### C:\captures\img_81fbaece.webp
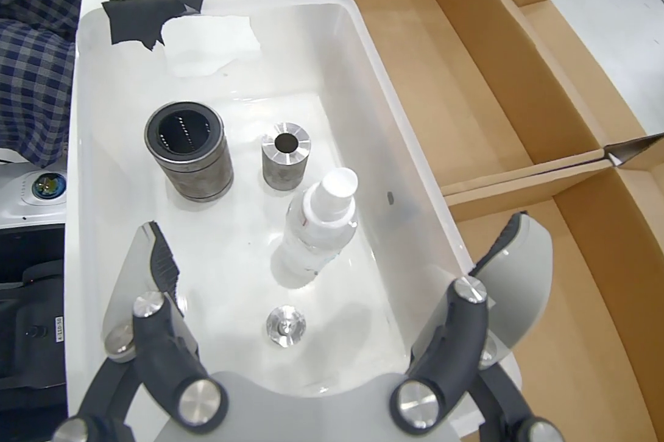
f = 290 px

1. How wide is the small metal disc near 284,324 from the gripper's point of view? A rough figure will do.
3 centimetres
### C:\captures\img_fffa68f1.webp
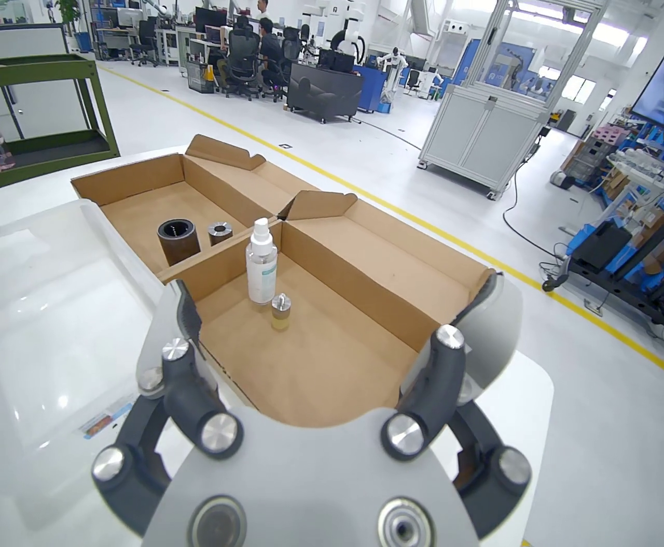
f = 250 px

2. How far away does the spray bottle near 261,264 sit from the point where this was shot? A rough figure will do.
31 centimetres
